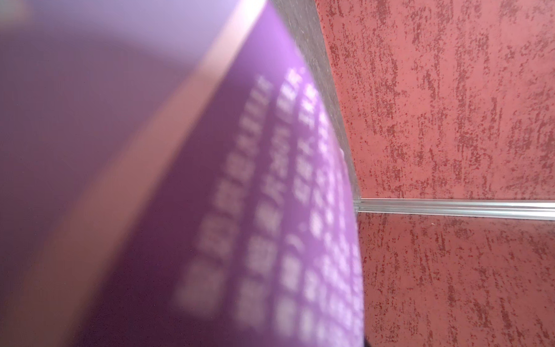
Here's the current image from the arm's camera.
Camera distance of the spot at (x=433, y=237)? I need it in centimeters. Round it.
About 58 cm

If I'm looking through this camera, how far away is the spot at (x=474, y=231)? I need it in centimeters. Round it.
About 55 cm

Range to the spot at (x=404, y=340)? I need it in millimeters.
About 435 mm

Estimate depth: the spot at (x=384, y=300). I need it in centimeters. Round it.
About 51 cm

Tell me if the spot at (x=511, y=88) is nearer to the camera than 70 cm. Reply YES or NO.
YES

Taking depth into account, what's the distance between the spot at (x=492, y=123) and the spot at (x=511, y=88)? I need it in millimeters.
About 71 mm

